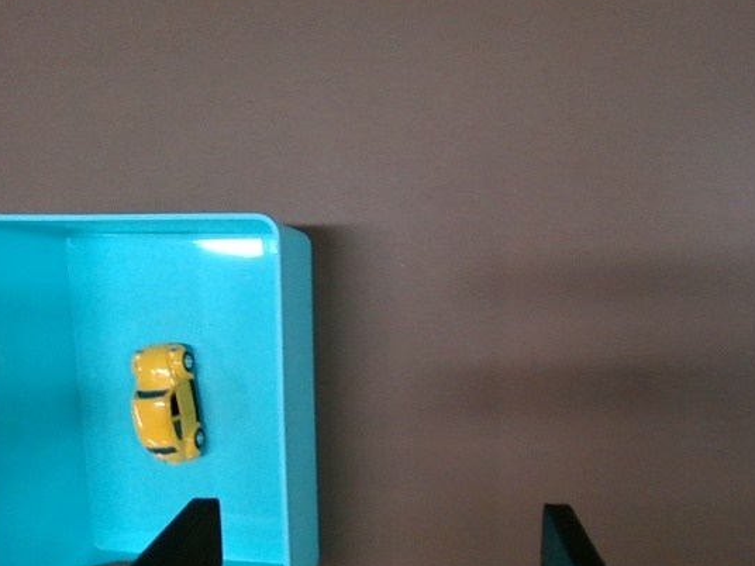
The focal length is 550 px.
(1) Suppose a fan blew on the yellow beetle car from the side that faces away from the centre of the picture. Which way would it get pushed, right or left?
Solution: Right
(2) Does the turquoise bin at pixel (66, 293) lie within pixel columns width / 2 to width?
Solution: No
